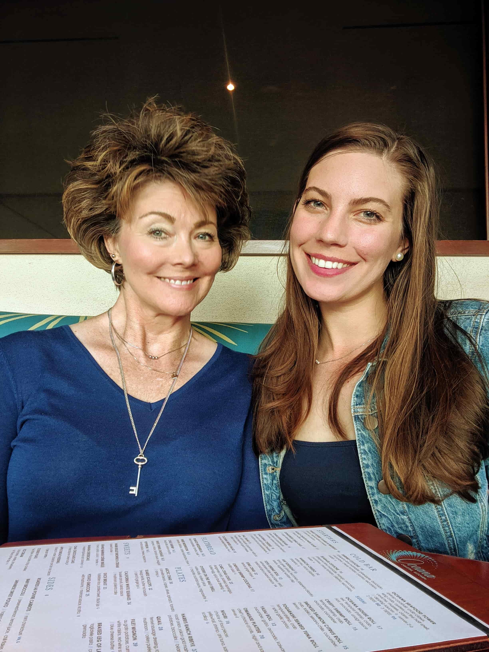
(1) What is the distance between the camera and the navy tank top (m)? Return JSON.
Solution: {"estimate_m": 1.011}
